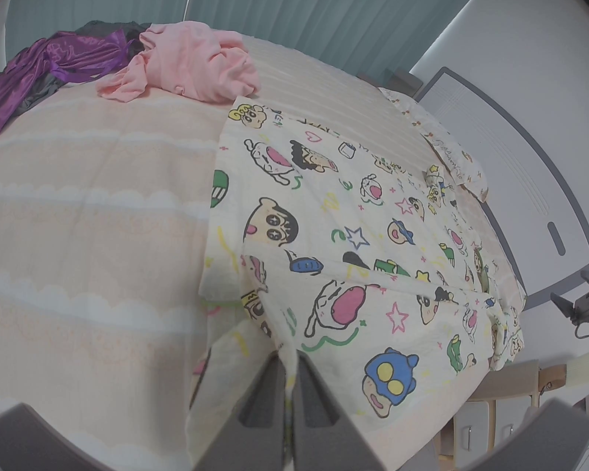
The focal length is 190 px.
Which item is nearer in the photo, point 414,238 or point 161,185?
point 161,185

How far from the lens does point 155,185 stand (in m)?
0.121

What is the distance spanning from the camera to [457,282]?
21.9cm

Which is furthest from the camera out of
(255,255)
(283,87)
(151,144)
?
(283,87)

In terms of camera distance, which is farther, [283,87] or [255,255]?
[283,87]

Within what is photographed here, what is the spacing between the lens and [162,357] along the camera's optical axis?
7.2 cm

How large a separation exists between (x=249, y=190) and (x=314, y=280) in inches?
3.32

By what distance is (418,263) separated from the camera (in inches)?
7.66

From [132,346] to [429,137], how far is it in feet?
3.409

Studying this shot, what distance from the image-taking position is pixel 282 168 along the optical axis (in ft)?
0.569

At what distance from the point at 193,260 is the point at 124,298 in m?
0.046

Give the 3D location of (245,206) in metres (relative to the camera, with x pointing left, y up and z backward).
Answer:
(0.035, 0.021, -0.136)

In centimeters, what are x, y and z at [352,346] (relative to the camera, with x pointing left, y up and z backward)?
(-3.6, -6.7, -10.2)

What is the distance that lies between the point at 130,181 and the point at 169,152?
0.044m

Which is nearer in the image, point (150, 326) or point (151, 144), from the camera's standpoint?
point (150, 326)

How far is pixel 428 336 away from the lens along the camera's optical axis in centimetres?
13.1

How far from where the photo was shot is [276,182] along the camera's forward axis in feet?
0.532

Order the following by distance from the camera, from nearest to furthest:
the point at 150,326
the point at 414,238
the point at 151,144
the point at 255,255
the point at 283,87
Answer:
the point at 150,326
the point at 255,255
the point at 151,144
the point at 414,238
the point at 283,87

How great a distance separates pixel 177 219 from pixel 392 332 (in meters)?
0.168

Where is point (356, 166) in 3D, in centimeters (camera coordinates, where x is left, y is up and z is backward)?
(-8.3, 9.3, -24.7)

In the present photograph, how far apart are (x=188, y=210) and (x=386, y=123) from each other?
62.6 centimetres

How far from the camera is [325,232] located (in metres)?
0.153

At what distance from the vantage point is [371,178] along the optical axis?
0.249m
